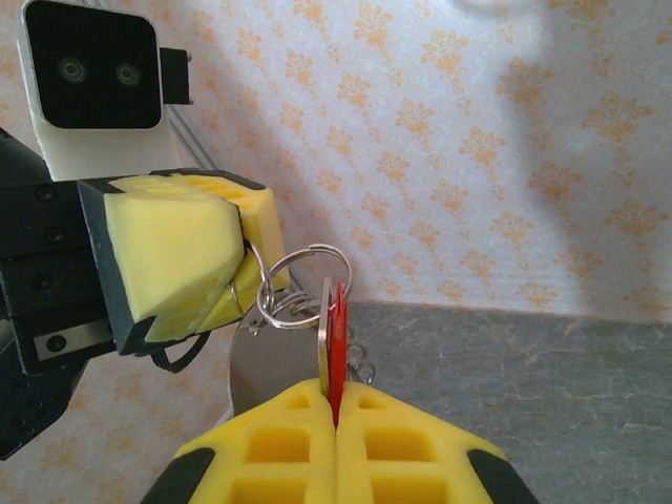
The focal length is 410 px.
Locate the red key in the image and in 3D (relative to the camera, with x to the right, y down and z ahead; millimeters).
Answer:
[337,336], at (-1, 18, 82)

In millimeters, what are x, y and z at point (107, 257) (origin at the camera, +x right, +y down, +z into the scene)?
(-66, 3, 115)

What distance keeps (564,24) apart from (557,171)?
0.16 m

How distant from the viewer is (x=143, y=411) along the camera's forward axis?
77.8cm

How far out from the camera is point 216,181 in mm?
147

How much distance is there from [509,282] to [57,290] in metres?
0.60

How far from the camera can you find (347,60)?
0.53 metres

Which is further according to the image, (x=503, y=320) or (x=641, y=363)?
(x=503, y=320)

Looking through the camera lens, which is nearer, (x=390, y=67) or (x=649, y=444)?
(x=649, y=444)

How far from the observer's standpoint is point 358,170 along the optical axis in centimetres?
65.5

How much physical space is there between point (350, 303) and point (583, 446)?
0.53 meters

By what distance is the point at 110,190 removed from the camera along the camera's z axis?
0.11 meters

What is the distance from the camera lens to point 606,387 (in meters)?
0.48

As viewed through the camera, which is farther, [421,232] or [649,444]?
[421,232]

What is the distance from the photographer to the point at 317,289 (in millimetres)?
989

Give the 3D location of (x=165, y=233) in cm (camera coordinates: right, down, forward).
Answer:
(-4.4, -0.4, 10.2)

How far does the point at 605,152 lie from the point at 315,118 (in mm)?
390

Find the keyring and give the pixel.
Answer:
(281, 305)

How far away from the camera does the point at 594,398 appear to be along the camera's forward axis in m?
0.48
